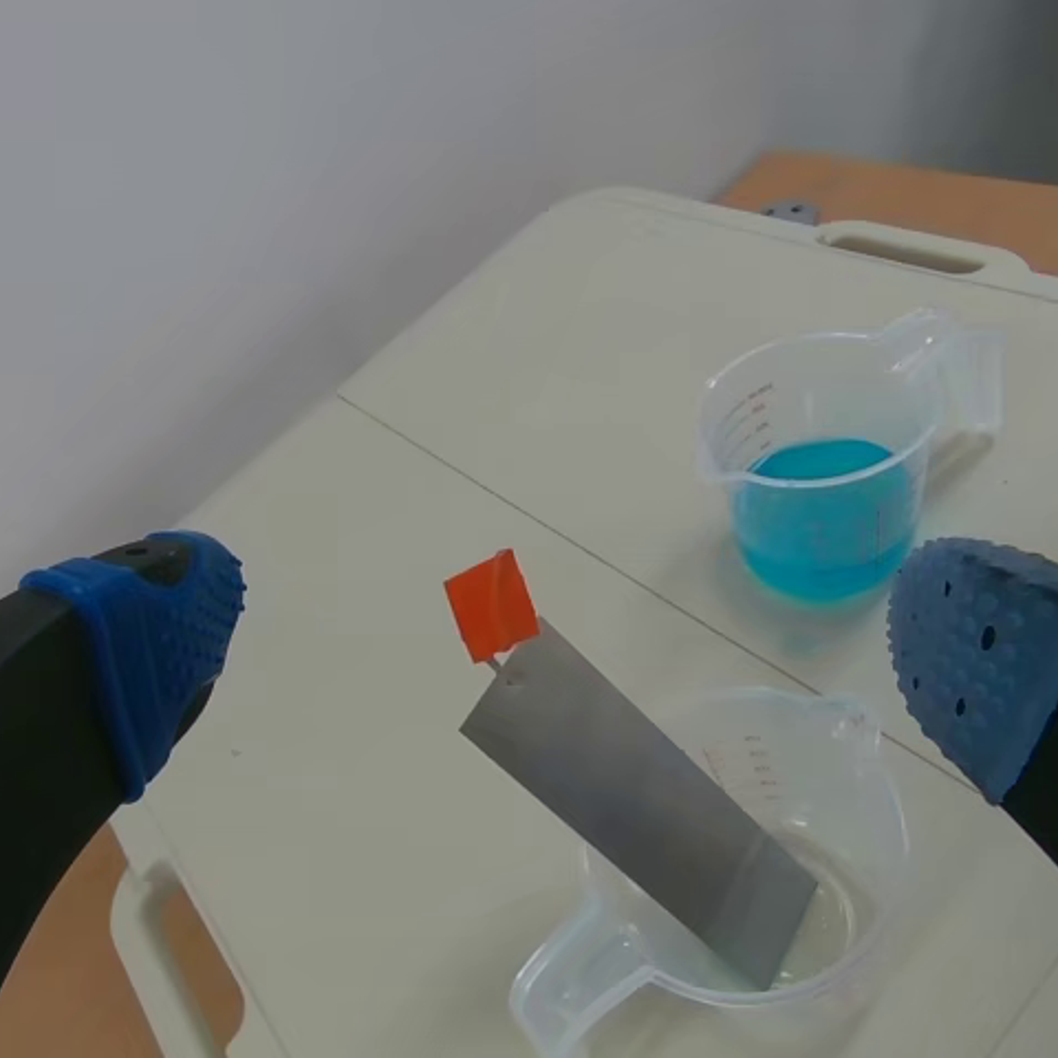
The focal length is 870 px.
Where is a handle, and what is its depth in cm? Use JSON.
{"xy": [589, 964], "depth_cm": 25.5}
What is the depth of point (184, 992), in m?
0.382
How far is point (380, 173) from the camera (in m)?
0.742
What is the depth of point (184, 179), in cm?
64.5
